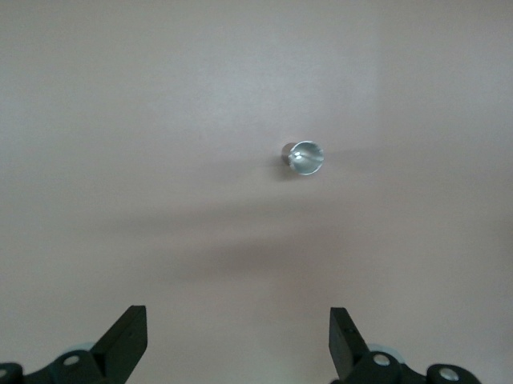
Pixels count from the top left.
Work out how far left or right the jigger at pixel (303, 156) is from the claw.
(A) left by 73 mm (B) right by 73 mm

B

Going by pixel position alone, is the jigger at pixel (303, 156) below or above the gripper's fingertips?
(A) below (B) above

B

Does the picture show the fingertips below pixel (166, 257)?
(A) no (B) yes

B

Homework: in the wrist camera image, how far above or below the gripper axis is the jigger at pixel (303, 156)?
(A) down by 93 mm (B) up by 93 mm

B

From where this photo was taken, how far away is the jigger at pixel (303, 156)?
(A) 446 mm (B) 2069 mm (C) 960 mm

A

